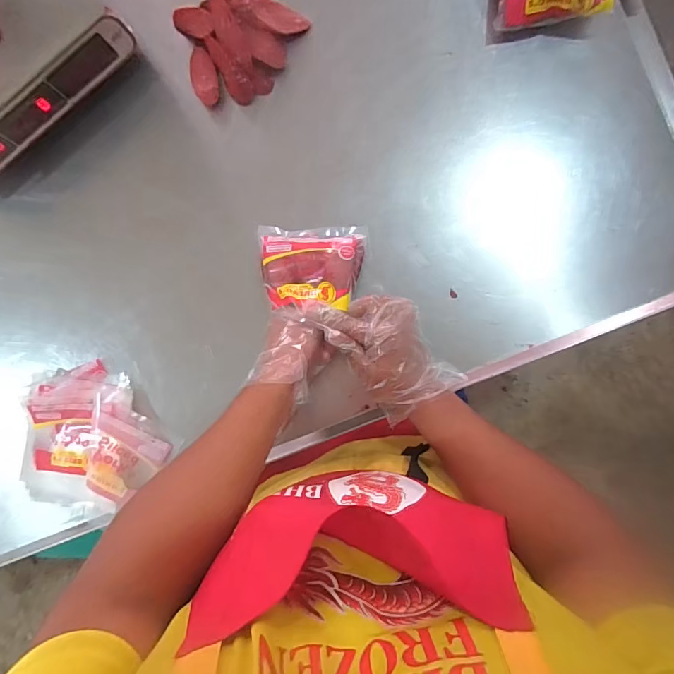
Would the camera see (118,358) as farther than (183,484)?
Yes

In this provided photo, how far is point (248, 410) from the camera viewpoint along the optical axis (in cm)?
47.9

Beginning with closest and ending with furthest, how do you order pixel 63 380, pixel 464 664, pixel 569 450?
pixel 464 664 → pixel 63 380 → pixel 569 450

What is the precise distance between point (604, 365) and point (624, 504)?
43.8 cm

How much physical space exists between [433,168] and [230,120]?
0.975 ft

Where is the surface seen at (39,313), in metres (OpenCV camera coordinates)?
(-0.453, -0.036, 0.686)

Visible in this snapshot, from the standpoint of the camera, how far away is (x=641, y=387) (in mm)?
1310

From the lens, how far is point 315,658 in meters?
0.248

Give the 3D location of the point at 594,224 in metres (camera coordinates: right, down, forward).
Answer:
(0.340, -0.149, 0.571)

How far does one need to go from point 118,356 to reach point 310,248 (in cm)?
33.5

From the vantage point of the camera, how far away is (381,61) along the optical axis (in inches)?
23.71

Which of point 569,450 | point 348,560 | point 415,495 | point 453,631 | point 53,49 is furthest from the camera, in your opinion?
point 569,450

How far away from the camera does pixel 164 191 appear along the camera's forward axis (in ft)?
2.186

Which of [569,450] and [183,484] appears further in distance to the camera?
[569,450]

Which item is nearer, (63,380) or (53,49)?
(53,49)

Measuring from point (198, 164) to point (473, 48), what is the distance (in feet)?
1.351

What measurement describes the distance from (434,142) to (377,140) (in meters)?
0.079

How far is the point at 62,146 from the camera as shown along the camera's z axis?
0.665 m

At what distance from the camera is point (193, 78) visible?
2.080 feet

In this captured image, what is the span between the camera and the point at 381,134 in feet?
2.020

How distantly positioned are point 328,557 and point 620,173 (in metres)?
0.587

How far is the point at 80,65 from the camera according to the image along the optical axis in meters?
0.604

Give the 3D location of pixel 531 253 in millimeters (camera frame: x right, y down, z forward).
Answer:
(263, -112, 586)
